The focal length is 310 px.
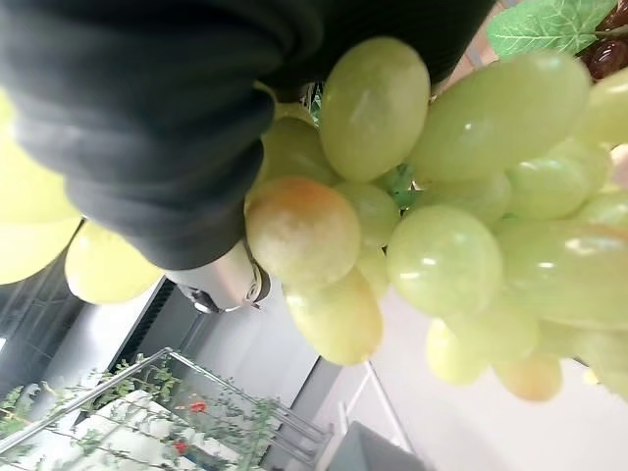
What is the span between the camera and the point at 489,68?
2.66 inches

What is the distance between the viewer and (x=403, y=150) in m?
0.075

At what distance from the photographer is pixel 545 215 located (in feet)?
0.274

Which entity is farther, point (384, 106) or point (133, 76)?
point (384, 106)

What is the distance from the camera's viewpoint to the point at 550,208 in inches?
3.22

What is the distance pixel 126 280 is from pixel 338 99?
0.280 feet

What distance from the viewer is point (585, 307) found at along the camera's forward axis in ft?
0.220

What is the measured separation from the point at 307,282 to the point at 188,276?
30mm

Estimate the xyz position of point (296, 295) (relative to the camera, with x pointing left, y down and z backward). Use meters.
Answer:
(0.001, 0.013, -0.086)

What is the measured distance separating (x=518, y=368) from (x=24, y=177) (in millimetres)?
144

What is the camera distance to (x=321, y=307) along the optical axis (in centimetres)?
8.6

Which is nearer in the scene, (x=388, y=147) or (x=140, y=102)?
(x=140, y=102)

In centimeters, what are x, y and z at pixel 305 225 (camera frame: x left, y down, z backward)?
(-0.1, -0.6, -7.0)

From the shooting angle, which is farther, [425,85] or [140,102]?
[425,85]

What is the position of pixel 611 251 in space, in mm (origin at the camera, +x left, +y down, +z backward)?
(-65, 0, -64)

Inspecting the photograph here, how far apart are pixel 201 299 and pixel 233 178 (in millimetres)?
41

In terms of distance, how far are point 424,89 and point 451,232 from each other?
3.2cm

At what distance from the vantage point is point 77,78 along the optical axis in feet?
0.138

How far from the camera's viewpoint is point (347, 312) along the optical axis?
87 mm

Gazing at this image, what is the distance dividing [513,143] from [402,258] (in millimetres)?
33

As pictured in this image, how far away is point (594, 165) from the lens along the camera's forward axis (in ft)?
0.259
